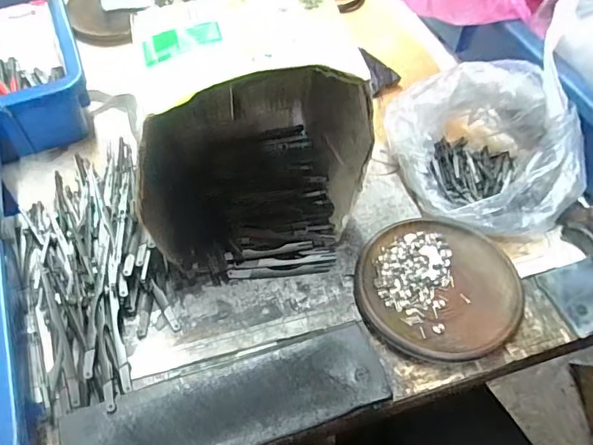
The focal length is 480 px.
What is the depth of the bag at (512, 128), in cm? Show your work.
Edge pixels: (387, 148), (584, 148)
True span ≈ 15.3 cm
Apparent span = 584 - 387 = 197 px
Distance = focal length * true span / apparent span = 480 * 15.3 / 197 = 37.3 cm
